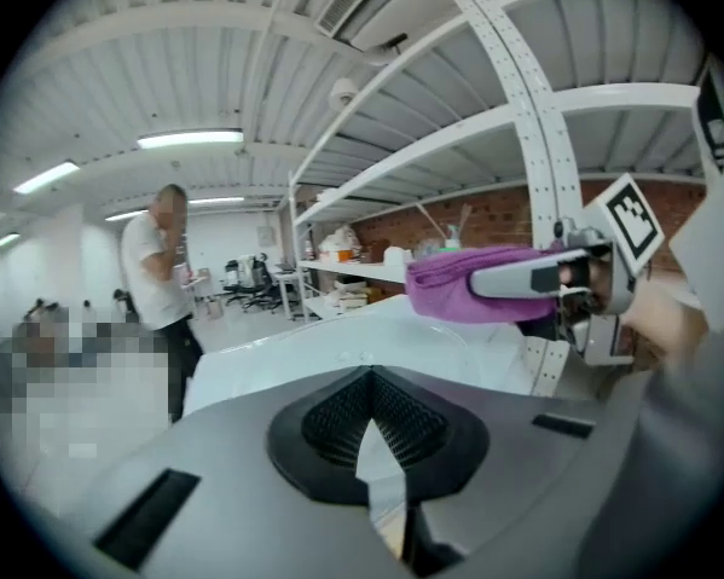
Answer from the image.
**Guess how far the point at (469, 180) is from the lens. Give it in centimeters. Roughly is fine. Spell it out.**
Seventy-eight centimetres.

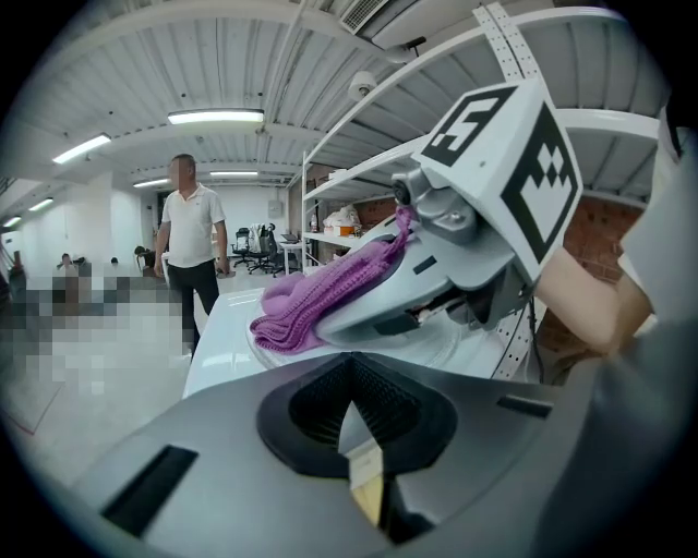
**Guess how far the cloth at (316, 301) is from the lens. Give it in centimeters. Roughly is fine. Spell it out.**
Twelve centimetres.

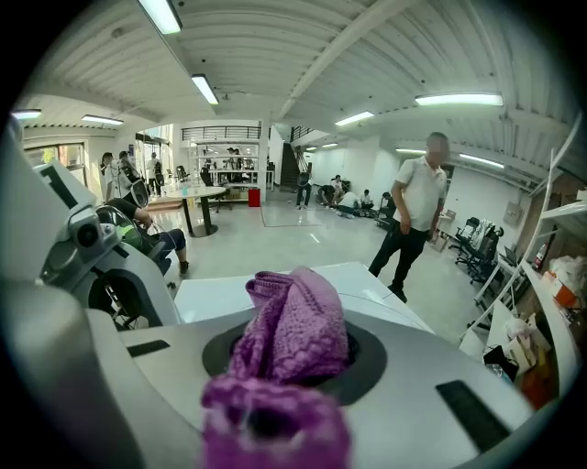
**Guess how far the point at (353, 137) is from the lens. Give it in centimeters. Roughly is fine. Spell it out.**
Four hundred twenty-five centimetres.

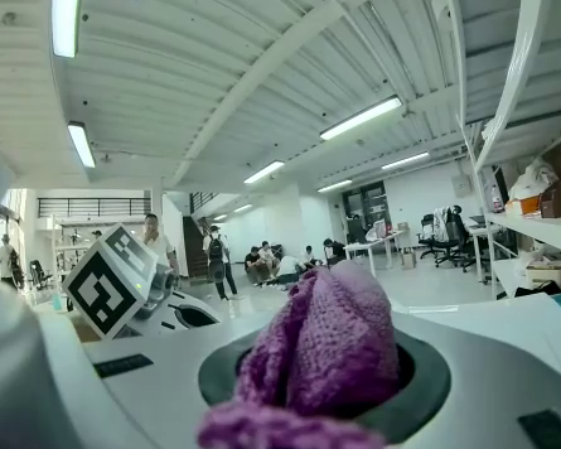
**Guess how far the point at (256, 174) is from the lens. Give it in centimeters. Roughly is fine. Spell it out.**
Three hundred eighty-two centimetres.

